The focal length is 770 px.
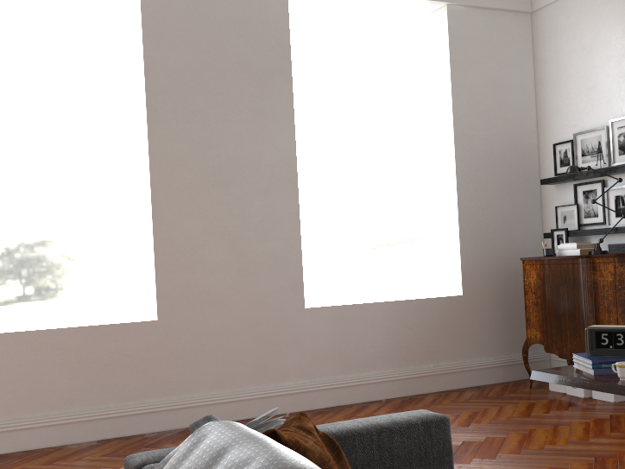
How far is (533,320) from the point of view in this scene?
689 cm

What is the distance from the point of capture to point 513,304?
7490mm

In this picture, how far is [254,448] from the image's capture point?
1.99 m

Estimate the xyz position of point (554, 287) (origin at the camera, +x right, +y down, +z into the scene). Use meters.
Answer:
(2.08, 0.45, 6.55)

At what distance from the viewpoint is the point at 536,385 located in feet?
23.3

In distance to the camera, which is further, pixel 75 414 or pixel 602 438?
pixel 75 414

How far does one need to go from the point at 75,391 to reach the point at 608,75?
526 centimetres

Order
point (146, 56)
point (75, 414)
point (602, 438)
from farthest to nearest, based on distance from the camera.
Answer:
point (146, 56) > point (75, 414) > point (602, 438)

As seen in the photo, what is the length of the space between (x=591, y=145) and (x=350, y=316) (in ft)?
8.92

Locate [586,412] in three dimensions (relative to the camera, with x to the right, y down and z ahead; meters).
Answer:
(2.11, 1.37, 5.83)

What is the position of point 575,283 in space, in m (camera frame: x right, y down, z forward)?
(2.18, 0.41, 6.32)

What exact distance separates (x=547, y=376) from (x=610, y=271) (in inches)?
125

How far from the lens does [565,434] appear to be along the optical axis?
5.19m

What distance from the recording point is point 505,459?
4.64 meters

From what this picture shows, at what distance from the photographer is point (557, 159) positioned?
743cm

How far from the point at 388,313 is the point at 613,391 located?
4.09m

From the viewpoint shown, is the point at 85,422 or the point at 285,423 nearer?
the point at 285,423

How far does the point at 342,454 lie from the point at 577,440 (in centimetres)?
294

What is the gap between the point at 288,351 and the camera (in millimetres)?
6507

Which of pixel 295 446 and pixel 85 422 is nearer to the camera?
pixel 295 446

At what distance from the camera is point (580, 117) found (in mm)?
7176

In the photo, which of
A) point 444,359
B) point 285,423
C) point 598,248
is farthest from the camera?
point 444,359

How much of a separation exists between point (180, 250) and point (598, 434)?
341cm
